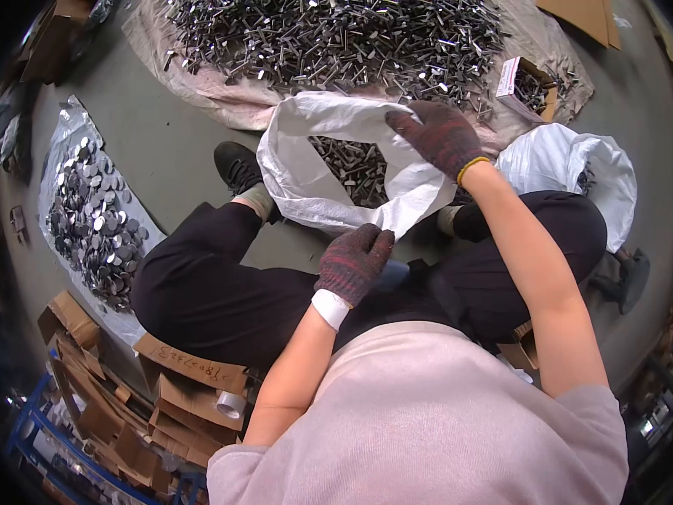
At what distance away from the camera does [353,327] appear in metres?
0.35

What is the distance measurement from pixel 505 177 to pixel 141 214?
1063 millimetres

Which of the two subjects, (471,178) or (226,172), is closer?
(471,178)

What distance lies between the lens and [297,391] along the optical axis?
30.2 cm

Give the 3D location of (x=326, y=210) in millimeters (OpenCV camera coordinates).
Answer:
(-15, -61, 368)

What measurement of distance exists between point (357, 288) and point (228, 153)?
43.0cm

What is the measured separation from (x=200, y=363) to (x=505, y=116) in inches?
41.42

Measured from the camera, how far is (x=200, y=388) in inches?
26.68

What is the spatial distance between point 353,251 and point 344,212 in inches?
3.23

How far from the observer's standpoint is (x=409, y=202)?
15.34 inches

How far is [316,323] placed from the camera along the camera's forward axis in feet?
1.03

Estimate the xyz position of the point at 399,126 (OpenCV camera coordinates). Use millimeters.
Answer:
(72, -150, 274)

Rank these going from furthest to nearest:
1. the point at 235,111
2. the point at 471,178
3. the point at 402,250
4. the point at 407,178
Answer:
1. the point at 402,250
2. the point at 235,111
3. the point at 407,178
4. the point at 471,178

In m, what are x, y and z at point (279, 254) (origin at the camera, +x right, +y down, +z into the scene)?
(-0.151, 0.005, 0.679)

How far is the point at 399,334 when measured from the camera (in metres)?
0.31

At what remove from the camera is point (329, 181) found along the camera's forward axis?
50.5cm

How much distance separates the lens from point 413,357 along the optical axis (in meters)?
0.28

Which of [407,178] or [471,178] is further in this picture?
[407,178]

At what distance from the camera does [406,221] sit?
390 mm

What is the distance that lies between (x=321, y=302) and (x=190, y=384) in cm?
69.8

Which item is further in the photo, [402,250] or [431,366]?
[402,250]

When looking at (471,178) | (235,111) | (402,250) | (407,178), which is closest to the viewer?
(471,178)

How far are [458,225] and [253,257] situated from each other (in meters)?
0.52
